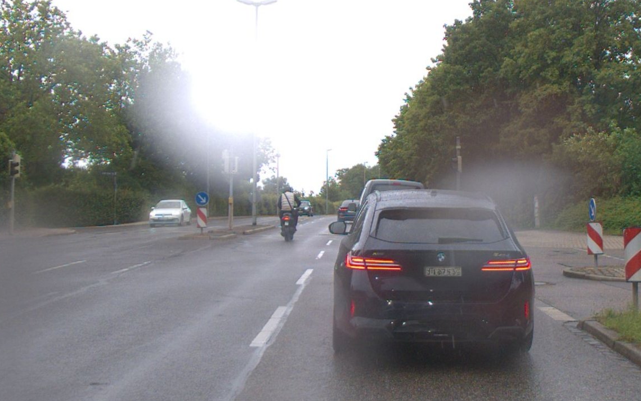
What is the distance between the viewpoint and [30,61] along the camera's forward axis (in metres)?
58.4

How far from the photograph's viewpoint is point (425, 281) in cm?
747

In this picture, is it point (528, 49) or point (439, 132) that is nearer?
point (528, 49)

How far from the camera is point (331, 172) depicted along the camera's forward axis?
24.9ft

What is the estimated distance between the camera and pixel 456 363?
7680 mm

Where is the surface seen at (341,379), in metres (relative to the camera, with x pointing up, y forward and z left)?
(-1.39, 7.44, -0.18)

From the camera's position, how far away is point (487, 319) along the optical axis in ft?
24.3

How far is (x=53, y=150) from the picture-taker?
68.0m

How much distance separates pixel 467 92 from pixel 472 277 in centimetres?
4638

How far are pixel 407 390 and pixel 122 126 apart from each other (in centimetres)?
6487

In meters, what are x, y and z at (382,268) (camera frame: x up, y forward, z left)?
(-0.54, 7.51, -0.52)

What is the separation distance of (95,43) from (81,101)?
3660 mm

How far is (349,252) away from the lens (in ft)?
24.8

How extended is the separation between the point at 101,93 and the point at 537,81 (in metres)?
31.2

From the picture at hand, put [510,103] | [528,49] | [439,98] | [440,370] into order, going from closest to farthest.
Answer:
1. [440,370]
2. [528,49]
3. [510,103]
4. [439,98]

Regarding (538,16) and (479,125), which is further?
(479,125)

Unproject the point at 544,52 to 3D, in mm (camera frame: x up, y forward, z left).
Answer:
(7488, 47308, -11868)

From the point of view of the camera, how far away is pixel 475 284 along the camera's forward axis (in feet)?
24.4

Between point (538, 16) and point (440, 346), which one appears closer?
point (440, 346)

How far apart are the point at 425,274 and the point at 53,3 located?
190ft

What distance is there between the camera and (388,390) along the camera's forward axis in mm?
7384

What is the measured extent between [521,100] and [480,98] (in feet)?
16.0

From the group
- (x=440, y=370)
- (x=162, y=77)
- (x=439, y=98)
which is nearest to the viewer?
(x=440, y=370)
